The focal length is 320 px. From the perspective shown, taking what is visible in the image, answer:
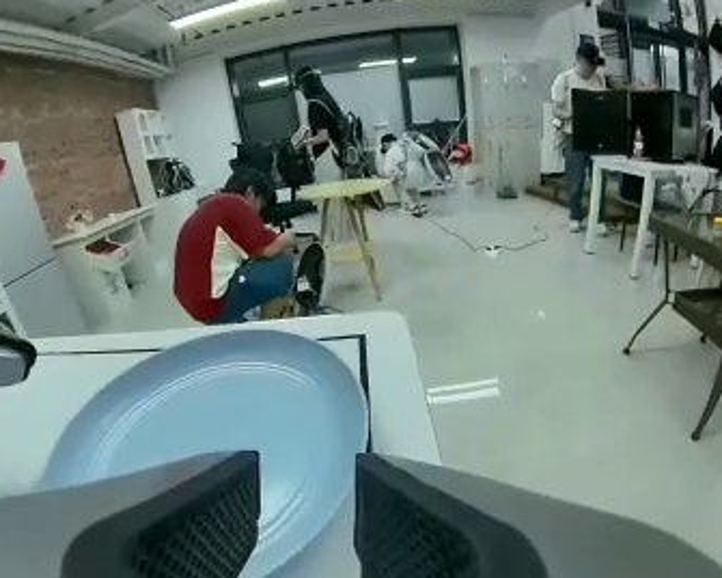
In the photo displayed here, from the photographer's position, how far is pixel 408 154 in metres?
3.778

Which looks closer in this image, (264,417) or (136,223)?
(264,417)

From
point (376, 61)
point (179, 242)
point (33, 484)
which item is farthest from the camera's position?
point (376, 61)

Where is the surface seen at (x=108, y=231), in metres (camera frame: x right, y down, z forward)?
(-2.156, -0.513, 2.296)

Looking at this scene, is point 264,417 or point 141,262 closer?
point 264,417

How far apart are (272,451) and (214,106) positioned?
17.774 feet

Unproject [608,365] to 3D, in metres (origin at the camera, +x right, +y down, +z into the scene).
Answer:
(1.169, 0.346, 1.365)

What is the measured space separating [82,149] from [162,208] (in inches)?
44.35

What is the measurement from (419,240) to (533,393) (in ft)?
6.578

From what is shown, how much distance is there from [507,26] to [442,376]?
5056 millimetres

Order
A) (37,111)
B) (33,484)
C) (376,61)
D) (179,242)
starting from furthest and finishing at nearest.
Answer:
(376,61) > (37,111) > (179,242) > (33,484)

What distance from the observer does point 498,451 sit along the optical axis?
1.090 meters

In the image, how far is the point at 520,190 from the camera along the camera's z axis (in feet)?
14.761

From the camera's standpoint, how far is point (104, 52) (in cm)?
239.2

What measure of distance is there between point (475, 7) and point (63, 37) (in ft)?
16.630

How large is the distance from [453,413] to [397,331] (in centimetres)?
107.1

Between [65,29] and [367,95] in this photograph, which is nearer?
[65,29]

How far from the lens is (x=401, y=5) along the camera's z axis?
12.821 ft

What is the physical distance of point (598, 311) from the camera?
1.744 meters

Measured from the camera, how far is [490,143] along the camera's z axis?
424.8cm

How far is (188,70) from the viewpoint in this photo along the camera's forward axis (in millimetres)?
4016

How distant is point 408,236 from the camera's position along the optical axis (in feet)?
10.613

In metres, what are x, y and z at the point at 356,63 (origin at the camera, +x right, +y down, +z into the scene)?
(0.029, -3.374, 4.383)
